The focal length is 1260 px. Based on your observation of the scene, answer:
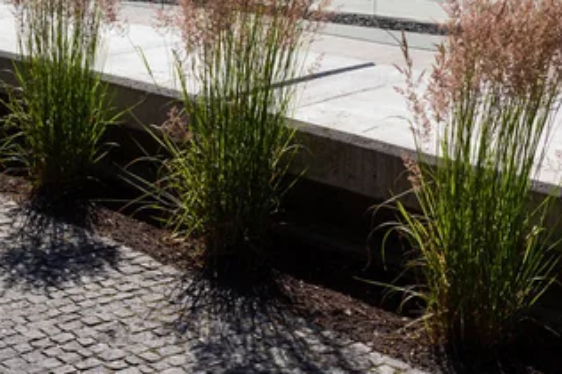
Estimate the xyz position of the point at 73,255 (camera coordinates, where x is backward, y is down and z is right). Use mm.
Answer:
(-5696, 311, -939)

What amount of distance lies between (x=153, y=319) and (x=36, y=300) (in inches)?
21.1

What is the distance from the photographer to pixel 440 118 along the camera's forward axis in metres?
4.44

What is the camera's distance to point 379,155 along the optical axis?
17.2ft

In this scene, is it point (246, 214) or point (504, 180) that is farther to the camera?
point (246, 214)

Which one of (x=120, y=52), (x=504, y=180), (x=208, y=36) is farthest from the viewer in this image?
(x=120, y=52)

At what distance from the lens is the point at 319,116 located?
5.79 m

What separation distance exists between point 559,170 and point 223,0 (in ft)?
5.02

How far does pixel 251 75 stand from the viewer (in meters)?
5.39

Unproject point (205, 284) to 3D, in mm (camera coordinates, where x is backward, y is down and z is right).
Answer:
(-5367, 412, -321)

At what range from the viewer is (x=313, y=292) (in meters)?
5.28

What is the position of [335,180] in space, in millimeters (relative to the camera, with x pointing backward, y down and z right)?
(-5529, -28, 236)

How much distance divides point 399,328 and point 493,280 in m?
0.53

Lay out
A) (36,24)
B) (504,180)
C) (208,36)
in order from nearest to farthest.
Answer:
(504,180) → (208,36) → (36,24)

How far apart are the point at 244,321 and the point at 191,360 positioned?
0.45m

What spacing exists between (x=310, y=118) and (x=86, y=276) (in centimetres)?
124

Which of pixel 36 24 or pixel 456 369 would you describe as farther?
pixel 36 24

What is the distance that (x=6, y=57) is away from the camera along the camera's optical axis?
283 inches

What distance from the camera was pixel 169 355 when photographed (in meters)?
4.65

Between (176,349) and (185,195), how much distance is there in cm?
115

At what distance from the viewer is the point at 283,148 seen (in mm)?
5458

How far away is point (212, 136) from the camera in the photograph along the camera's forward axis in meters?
5.43

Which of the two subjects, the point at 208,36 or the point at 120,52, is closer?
the point at 208,36
